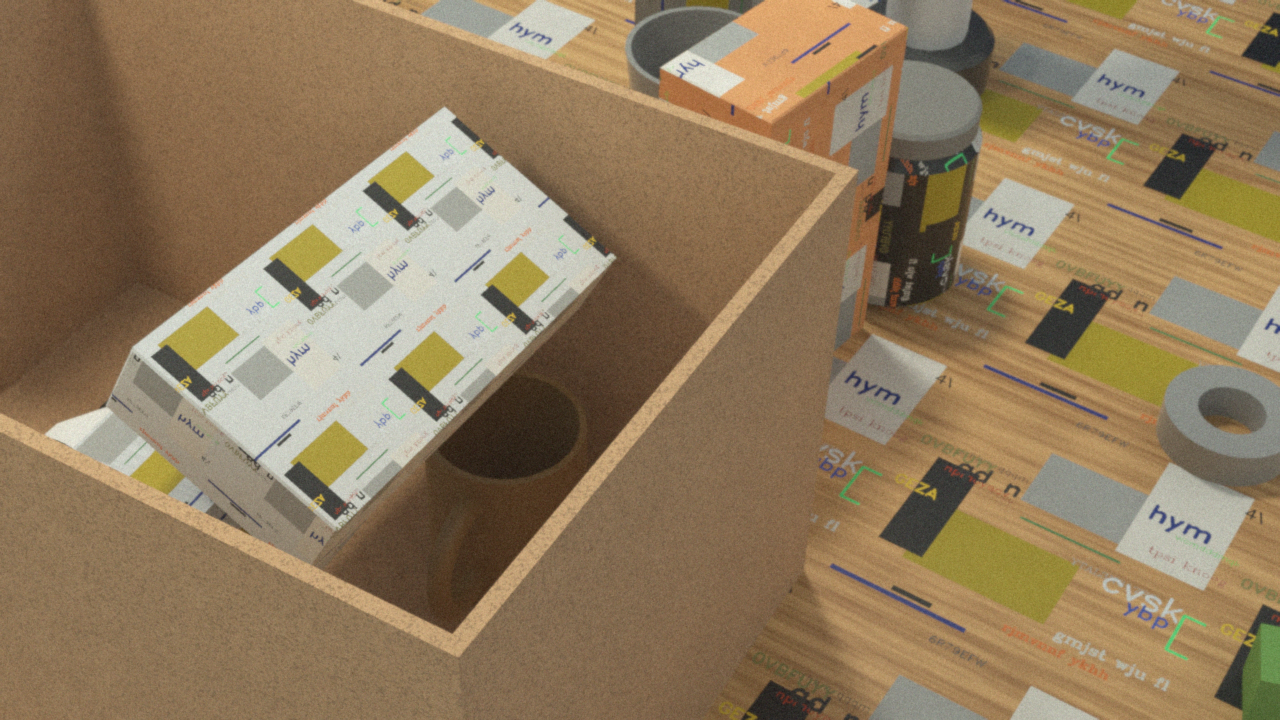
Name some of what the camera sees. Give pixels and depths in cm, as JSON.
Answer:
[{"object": "mug", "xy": [499, 508], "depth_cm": 76.1}]

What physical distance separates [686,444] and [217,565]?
159mm

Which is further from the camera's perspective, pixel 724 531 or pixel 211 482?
pixel 724 531

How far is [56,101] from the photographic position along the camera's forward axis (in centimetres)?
85.4

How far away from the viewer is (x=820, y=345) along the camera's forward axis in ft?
2.376

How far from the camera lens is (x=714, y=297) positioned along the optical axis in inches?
29.60

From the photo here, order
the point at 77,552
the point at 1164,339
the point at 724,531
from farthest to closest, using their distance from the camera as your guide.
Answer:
the point at 1164,339 > the point at 724,531 > the point at 77,552

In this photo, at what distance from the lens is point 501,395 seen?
0.807 metres

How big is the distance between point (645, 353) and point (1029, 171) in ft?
1.161

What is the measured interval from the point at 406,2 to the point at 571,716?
2.130ft

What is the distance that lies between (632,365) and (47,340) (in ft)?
0.995

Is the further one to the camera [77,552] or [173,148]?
[173,148]

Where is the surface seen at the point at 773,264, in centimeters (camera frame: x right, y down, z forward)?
(4.6, -3.3, 64.3)

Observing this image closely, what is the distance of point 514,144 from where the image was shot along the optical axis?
0.758 m

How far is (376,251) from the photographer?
67.4 centimetres

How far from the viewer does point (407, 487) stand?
858 mm

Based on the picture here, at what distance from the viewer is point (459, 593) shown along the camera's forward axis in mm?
780

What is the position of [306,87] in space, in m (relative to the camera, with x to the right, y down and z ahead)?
(-0.142, -0.116, 0.802)
